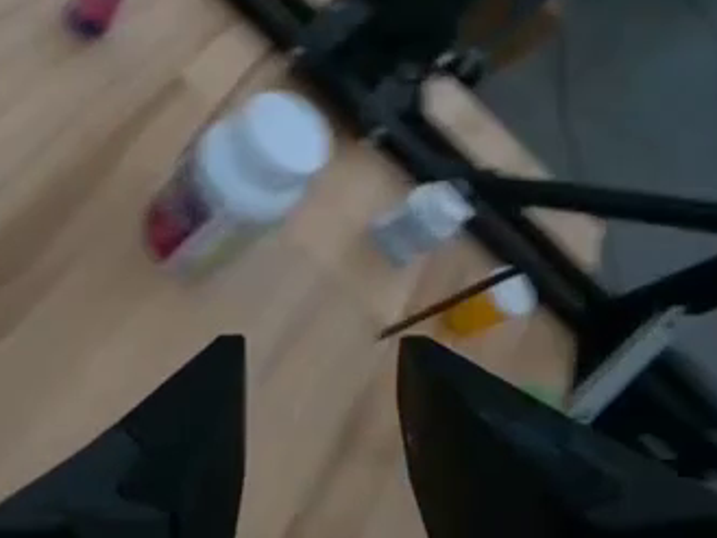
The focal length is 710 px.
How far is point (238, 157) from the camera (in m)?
0.37
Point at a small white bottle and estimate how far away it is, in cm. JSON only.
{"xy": [421, 223], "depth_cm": 60.1}
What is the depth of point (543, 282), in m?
0.74
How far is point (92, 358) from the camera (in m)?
0.40
